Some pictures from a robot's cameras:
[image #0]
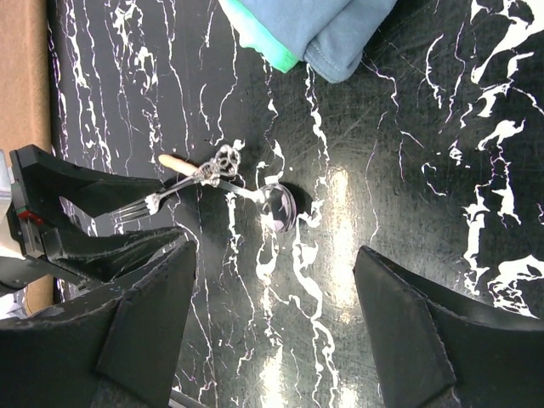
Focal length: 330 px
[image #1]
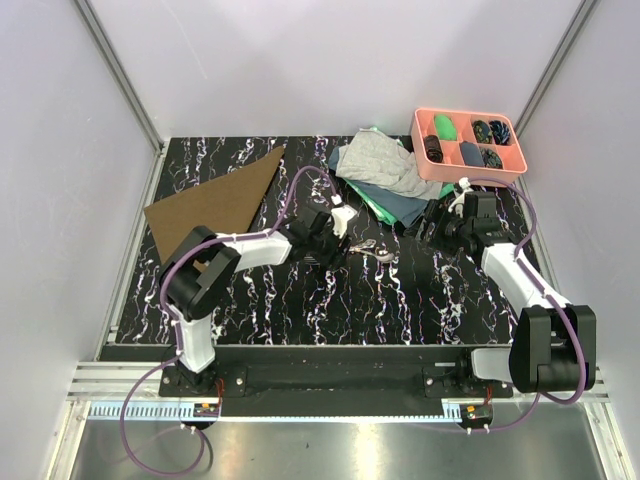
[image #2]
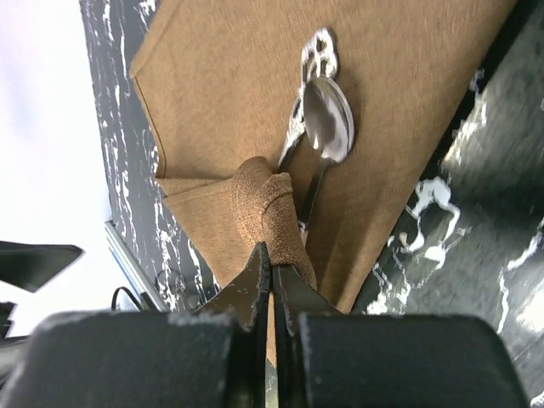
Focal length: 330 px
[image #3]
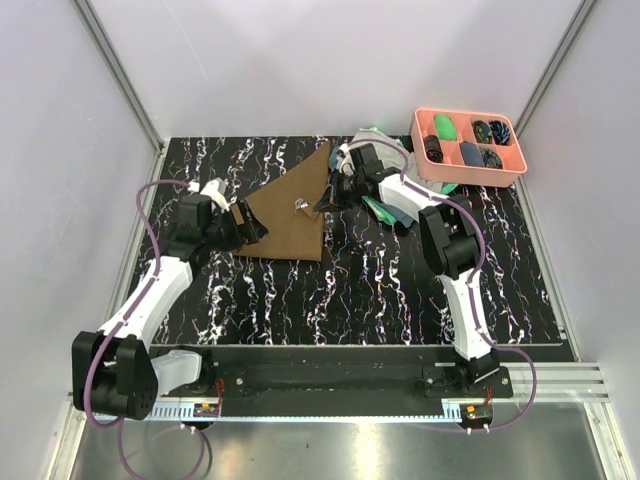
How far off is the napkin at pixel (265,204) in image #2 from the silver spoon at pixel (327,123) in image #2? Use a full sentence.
The distance of the silver spoon at pixel (327,123) in image #2 from the napkin at pixel (265,204) in image #2 is about 55 millimetres.
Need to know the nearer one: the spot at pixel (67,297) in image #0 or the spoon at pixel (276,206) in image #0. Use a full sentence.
Of the spot at pixel (67,297) in image #0 and the spoon at pixel (276,206) in image #0, the camera is closer to the spoon at pixel (276,206) in image #0.
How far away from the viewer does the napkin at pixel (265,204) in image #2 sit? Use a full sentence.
The napkin at pixel (265,204) in image #2 lies at roughly 150 millimetres from the camera.
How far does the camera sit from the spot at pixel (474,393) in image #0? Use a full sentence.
The camera sees the spot at pixel (474,393) in image #0 at a depth of 63 millimetres.
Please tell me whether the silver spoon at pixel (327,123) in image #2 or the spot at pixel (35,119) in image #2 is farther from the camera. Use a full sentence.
Between the spot at pixel (35,119) in image #2 and the silver spoon at pixel (327,123) in image #2, the one that lies farther from the camera is the spot at pixel (35,119) in image #2.
